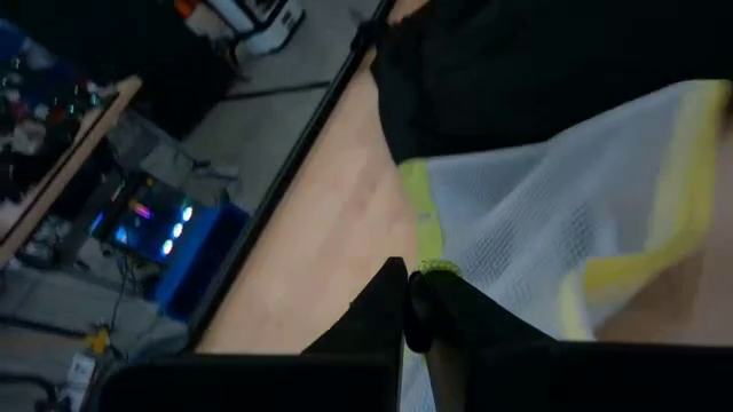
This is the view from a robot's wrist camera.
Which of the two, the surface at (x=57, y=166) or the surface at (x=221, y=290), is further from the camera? The surface at (x=57, y=166).
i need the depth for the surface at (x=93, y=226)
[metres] Approx. 2.19 meters.
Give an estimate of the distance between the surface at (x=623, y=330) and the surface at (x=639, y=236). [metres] Approx. 0.07 meters.
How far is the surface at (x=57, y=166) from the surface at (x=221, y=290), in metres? Approx. 2.23 meters.
